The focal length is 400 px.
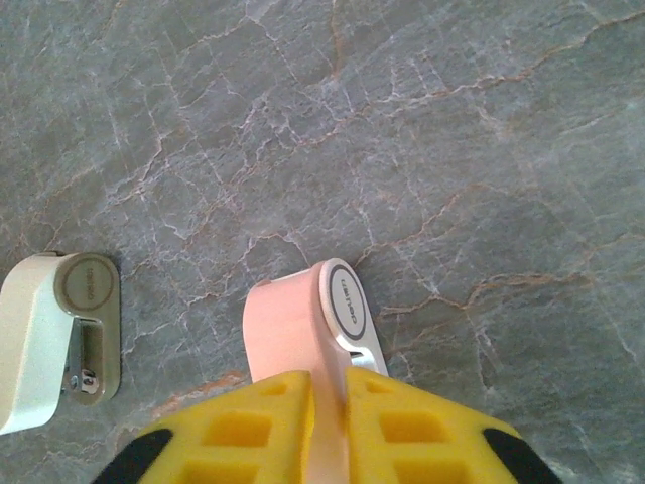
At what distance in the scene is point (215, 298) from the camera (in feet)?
0.478

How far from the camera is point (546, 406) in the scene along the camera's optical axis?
3.98 inches

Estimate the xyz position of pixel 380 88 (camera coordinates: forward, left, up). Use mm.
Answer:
(118, -16, 45)

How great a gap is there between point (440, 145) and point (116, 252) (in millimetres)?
139

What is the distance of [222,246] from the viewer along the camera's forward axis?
14.4 centimetres

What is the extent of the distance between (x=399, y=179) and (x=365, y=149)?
0.015m

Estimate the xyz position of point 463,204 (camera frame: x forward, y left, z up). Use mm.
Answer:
(109, -38, 10)

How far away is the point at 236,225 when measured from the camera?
0.463 feet

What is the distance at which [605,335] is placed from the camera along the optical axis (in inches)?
3.76

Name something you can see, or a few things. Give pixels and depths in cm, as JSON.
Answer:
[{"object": "stapler", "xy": [287, 323], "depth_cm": 9.5}]

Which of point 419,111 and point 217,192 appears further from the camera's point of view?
point 217,192

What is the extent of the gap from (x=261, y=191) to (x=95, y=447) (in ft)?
0.468

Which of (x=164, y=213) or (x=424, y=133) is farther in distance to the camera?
(x=164, y=213)

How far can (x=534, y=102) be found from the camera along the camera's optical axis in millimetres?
101

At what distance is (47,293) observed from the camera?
5.61 inches

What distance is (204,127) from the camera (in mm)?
147

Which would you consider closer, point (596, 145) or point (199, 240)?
point (596, 145)

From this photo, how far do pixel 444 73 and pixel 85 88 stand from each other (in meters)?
0.157
